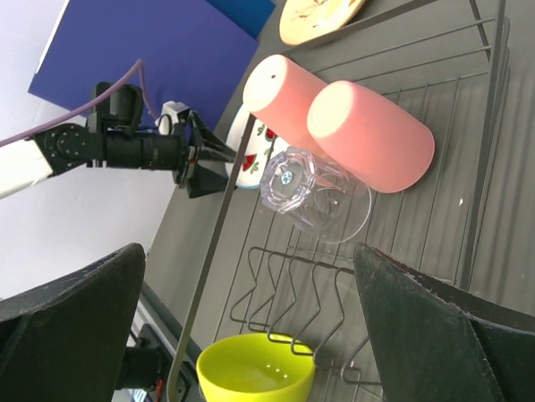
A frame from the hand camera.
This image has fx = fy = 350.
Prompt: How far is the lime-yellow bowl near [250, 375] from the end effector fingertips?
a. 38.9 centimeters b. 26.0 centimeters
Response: b. 26.0 centimeters

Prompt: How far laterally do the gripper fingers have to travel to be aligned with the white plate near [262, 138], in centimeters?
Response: 1.3 centimeters to the right

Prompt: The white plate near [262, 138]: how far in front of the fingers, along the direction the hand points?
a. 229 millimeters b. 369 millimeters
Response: b. 369 millimeters

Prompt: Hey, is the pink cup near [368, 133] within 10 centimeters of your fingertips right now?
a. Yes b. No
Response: b. No

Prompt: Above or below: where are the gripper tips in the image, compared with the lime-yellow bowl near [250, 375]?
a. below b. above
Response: b. above

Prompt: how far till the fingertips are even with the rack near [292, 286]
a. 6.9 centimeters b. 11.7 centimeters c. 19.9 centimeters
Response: b. 11.7 centimeters

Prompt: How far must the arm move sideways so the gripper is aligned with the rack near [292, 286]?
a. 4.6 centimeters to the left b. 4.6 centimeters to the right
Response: b. 4.6 centimeters to the right

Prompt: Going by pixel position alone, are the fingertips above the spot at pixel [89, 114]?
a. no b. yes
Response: a. no

